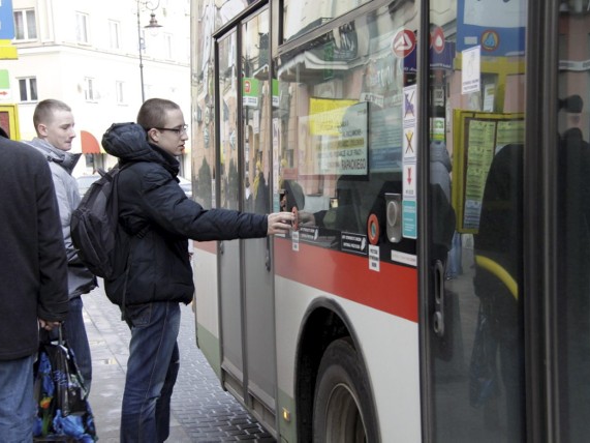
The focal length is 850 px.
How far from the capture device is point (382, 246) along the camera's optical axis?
2.90 meters

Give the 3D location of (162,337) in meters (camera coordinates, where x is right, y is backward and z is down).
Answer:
(-0.65, -4.17, 0.57)

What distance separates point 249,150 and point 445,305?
2.49m

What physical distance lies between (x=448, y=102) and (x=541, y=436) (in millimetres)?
970

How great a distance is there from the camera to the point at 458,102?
242 centimetres

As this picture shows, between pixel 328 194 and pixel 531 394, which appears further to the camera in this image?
pixel 328 194

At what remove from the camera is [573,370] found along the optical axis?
202 centimetres

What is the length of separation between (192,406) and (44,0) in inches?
1513

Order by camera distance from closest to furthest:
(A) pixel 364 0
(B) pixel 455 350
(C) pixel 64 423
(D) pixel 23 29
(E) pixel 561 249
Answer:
(E) pixel 561 249 < (B) pixel 455 350 < (A) pixel 364 0 < (C) pixel 64 423 < (D) pixel 23 29

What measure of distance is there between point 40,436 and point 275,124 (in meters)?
1.88

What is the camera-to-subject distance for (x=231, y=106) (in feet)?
16.8

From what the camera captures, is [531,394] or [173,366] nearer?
[531,394]

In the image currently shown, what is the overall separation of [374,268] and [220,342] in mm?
2691

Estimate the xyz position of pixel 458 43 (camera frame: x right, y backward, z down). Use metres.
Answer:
(0.47, -2.42, -0.51)

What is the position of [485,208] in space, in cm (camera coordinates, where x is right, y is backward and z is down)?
(52, -229, -4)

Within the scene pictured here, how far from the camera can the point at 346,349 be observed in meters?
3.40

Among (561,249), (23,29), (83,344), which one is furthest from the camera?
(23,29)

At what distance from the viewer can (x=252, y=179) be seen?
4.75 m

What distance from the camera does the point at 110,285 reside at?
4.09 meters

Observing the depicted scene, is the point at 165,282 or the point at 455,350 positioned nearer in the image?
the point at 455,350

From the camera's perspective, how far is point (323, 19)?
3.47 m

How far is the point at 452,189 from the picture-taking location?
2.45 meters

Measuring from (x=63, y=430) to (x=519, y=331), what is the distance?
266 centimetres
